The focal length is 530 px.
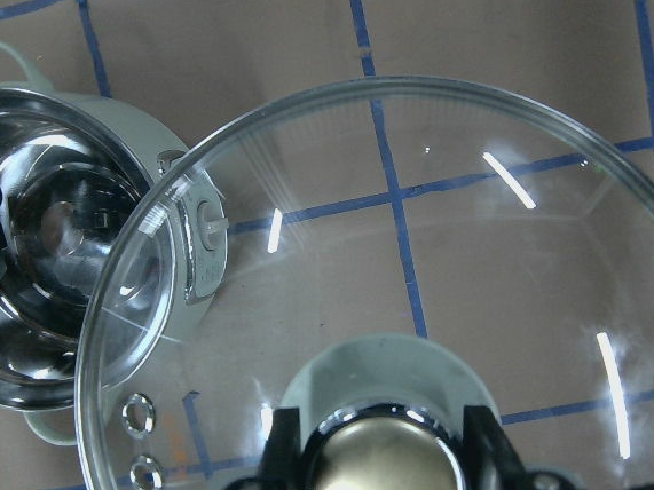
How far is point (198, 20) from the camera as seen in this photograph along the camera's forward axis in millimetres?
477

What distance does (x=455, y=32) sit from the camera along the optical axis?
18.06 inches

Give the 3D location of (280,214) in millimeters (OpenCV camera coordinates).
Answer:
(-40, -26, 451)

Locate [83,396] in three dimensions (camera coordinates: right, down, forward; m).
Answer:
(-0.094, 0.058, 0.207)

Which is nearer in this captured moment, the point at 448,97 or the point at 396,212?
the point at 448,97

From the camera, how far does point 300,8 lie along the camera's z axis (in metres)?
0.47

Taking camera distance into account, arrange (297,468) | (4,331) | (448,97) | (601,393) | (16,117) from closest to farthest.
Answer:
(297,468) < (448,97) < (16,117) < (4,331) < (601,393)

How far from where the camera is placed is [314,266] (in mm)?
488

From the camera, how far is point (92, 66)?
493 millimetres

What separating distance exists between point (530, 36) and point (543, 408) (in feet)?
1.14

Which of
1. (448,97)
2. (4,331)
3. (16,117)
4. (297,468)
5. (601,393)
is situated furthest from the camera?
(601,393)

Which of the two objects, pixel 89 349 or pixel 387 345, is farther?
pixel 89 349

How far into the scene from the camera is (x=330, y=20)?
1.531ft

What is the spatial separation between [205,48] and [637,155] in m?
0.40

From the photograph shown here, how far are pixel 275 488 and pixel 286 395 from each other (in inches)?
1.85

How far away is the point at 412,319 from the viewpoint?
0.51 metres

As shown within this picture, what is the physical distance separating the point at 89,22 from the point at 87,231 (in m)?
0.19

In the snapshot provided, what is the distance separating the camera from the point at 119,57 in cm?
48.9

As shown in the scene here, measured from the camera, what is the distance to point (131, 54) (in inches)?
19.19

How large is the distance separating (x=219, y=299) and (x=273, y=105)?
25.3 cm

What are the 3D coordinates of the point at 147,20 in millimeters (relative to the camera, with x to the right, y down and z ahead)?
(-162, -203, 481)

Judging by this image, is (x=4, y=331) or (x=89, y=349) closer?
(x=89, y=349)

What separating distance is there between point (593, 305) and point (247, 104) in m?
0.37
